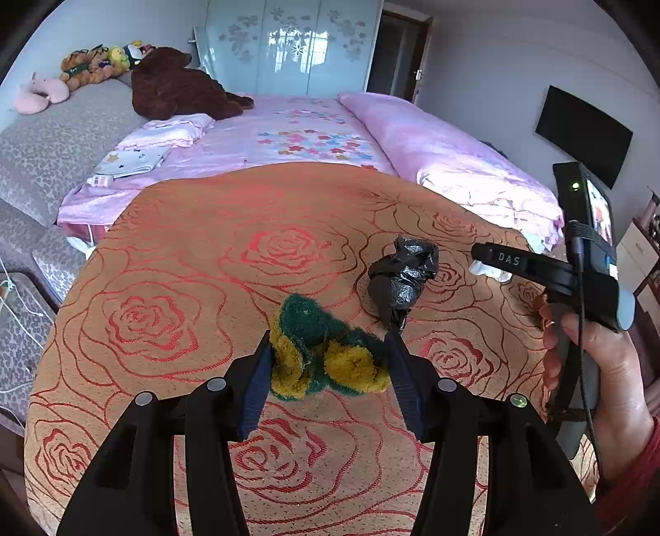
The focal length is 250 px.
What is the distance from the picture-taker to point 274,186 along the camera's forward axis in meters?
0.30

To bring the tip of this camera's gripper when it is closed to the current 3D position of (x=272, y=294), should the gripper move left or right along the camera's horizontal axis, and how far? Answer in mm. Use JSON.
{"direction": "left", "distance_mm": 43}

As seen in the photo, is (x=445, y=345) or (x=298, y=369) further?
(x=445, y=345)

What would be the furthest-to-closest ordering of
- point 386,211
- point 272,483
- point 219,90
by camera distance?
1. point 219,90
2. point 386,211
3. point 272,483

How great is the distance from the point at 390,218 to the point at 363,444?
0.784 feet

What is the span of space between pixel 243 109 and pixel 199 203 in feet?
4.57

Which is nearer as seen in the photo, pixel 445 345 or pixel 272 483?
pixel 272 483

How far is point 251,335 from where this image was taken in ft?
0.53

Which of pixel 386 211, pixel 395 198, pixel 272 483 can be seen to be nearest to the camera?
pixel 272 483

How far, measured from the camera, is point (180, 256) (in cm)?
19.6

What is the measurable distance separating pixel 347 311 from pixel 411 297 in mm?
48

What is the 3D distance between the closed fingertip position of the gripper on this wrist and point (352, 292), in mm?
77

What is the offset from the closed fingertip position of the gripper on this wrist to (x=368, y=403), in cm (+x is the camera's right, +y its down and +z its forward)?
(2.5, 4.5, 1.2)

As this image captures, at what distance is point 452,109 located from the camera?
8.325ft

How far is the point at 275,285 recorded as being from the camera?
0.19m

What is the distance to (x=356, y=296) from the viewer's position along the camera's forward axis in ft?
0.66

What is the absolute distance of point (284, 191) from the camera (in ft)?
0.97

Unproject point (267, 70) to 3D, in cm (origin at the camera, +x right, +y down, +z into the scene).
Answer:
(-79.6, -263.2, 242.1)

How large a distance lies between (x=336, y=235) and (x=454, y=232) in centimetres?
16.4

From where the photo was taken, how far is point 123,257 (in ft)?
0.59

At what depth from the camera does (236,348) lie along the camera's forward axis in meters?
0.15

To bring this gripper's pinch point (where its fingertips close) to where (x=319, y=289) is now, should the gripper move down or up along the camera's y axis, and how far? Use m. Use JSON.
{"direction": "up", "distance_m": 0.023}

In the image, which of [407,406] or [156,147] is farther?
[156,147]

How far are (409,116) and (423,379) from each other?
1.28 meters

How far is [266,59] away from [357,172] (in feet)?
10.87

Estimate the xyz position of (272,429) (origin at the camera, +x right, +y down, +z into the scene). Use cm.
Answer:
(-3.2, 8.8, 12.3)

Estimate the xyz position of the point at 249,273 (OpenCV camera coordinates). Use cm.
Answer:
(-6.4, -0.1, 19.7)
